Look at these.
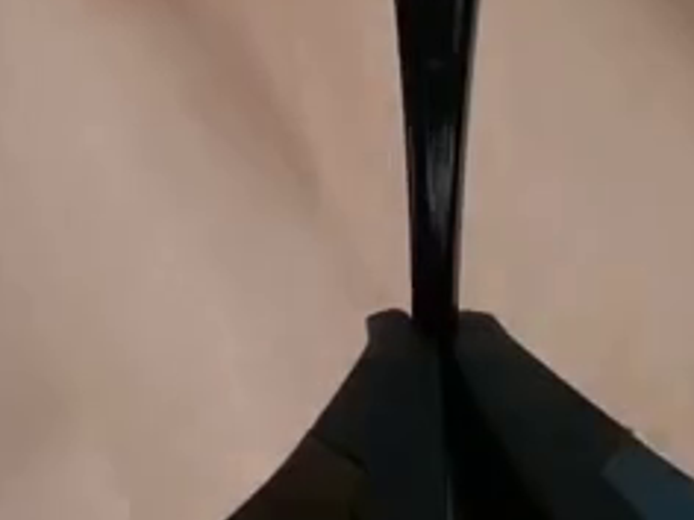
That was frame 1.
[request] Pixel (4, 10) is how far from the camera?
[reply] Maybe 30.8 cm.
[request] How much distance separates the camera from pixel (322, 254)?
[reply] Estimated at 26.7 cm.
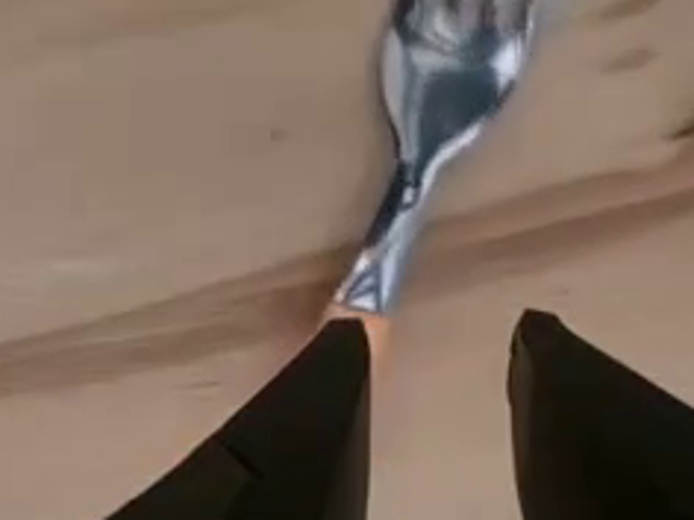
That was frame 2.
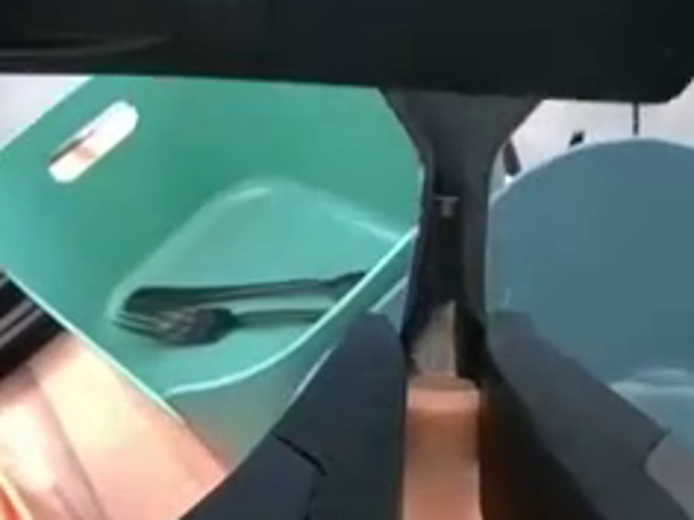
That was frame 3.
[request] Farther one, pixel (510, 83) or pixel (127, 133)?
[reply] Pixel (127, 133), by depth.
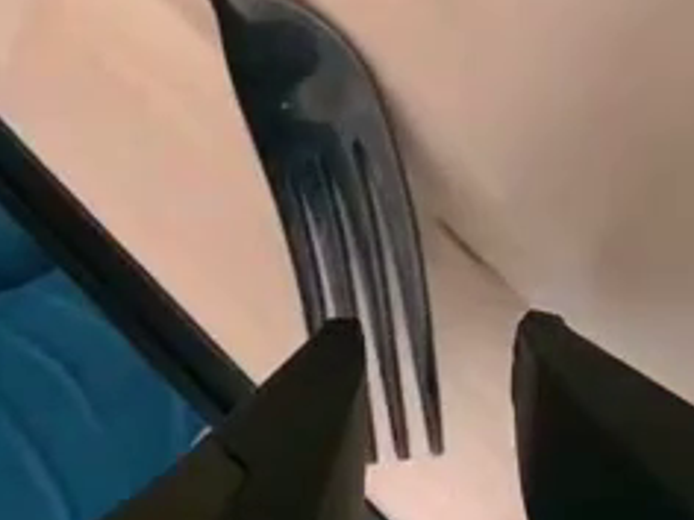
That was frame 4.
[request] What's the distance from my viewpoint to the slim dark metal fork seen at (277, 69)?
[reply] The depth is 11.9 cm.
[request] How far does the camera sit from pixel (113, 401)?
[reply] 61.2 cm, roughly.
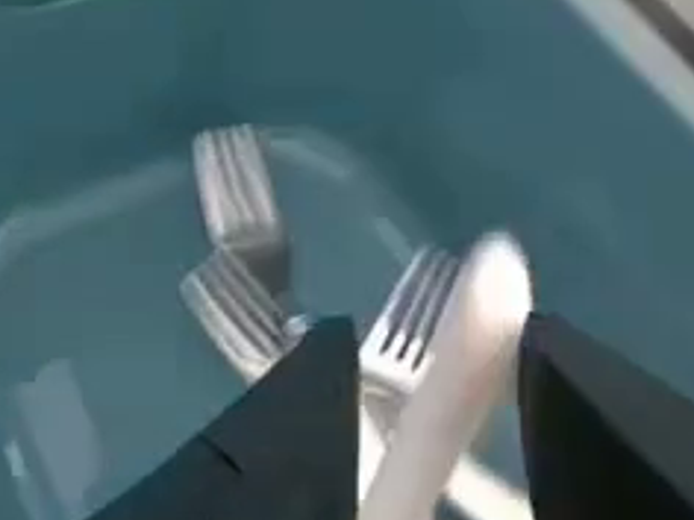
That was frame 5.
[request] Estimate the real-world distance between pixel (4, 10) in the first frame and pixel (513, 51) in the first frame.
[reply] Approximately 16.7 cm.
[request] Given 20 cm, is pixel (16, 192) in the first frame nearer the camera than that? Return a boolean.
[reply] False
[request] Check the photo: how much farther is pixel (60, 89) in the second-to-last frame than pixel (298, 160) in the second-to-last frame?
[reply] My estimate is 2.8 cm.
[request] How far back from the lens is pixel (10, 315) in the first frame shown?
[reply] Roughly 27.8 cm.
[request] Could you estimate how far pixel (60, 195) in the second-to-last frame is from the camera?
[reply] I'd say 17.0 cm.
